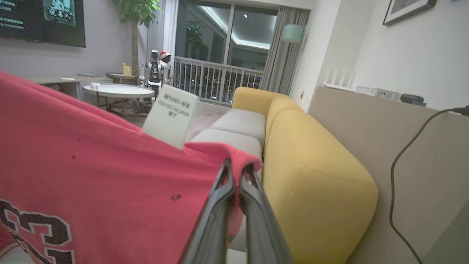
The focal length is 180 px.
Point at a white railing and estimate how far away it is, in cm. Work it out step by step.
Pixel: (216, 78)
Edges: (212, 101), (219, 64)
Apparent size = √((219 - 212)² + (101 - 64)²) = 38 px
Physical size ≈ 80.1 cm
Depth = focal length · physical size / apparent size = 180 · 80.1 / 38 = 379.4 cm
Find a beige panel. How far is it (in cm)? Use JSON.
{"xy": [366, 121], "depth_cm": 70.4}
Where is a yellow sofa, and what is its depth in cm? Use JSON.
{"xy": [315, 183], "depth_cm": 54.3}
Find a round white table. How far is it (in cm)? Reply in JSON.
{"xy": [117, 90], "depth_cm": 214.8}
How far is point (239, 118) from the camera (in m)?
2.220
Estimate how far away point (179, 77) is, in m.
4.007
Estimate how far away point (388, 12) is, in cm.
125.4
